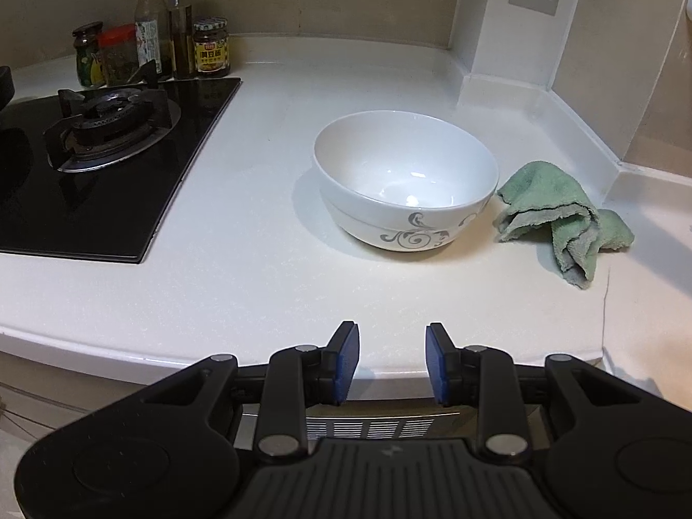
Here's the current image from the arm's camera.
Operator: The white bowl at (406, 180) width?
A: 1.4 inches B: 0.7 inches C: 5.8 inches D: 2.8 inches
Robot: C
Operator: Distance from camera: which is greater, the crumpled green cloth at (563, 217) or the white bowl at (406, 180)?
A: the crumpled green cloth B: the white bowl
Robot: B
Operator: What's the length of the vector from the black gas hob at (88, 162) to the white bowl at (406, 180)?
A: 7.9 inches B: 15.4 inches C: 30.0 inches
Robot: B
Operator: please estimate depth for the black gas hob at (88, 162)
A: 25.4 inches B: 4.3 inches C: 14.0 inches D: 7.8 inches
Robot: C
